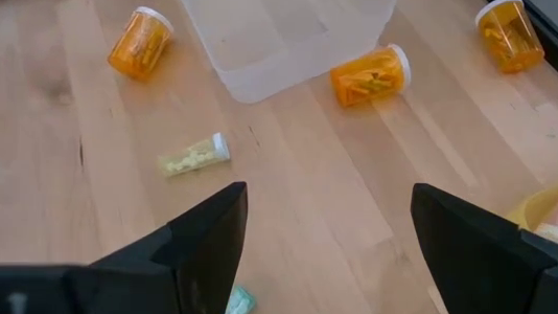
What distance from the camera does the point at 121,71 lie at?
1.215ft

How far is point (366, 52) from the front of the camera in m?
0.362

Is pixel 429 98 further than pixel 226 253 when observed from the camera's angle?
Yes

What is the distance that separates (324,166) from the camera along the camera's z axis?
31.1 centimetres

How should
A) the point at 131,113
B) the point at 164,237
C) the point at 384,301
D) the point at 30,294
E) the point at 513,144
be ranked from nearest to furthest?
the point at 30,294 → the point at 164,237 → the point at 384,301 → the point at 513,144 → the point at 131,113

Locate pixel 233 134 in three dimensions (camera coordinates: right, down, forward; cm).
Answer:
(-4.4, -2.2, 33.3)

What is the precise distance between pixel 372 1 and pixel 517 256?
15.28 inches

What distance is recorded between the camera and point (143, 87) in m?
0.375

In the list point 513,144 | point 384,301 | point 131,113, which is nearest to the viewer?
point 384,301

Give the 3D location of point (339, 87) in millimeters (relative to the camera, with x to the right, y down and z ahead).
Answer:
(59, -68, 324)

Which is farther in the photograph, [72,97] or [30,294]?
[72,97]

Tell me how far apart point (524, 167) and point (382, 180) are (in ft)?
0.423

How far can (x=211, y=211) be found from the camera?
0.087 meters

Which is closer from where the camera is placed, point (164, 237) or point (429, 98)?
point (164, 237)

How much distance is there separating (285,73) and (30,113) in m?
0.285

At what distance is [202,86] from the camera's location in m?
0.365

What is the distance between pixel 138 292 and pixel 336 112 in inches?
11.75

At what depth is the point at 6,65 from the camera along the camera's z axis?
0.411 meters

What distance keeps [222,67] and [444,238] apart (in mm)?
324

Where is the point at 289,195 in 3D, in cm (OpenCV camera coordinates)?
(1.0, 3.4, 30.3)

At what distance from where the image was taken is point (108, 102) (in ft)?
1.221

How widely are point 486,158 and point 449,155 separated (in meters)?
0.033

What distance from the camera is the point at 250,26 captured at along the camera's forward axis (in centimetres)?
38.8
